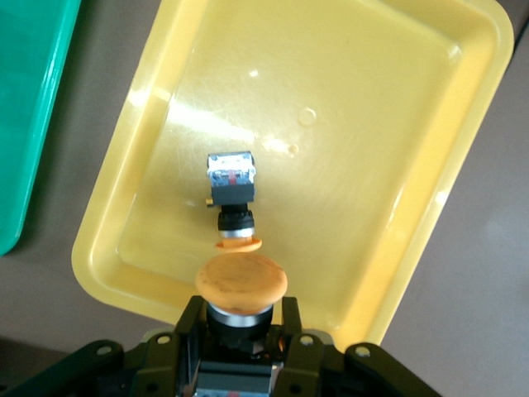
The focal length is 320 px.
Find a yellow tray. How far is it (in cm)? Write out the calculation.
Position in the image: (357, 99)
Opposite edges: (130, 91), (444, 203)
Apparent size = sqrt((444 - 130)^2 + (203 - 91)^2) = 333 px
Real size ≈ 26.4 cm
Depth = focal length * real size / apparent size = 320 * 26.4 / 333 = 25.4 cm
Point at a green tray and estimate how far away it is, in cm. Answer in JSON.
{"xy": [35, 26], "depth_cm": 23.9}
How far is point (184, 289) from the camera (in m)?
0.274
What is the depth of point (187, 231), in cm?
27.3
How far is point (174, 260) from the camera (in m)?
0.275
